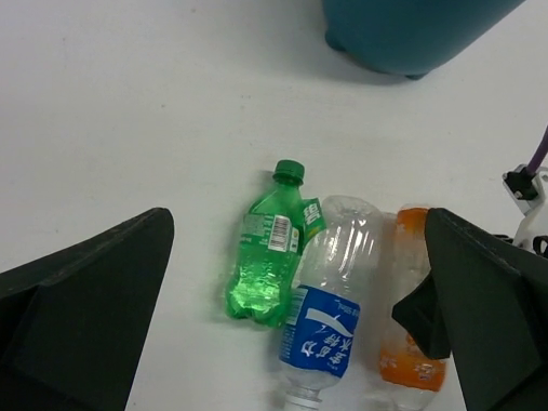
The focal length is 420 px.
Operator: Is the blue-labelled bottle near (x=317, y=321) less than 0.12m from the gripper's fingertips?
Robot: no
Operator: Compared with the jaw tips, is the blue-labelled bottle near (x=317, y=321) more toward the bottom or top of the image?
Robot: bottom
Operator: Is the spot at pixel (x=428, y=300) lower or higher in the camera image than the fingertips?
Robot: lower
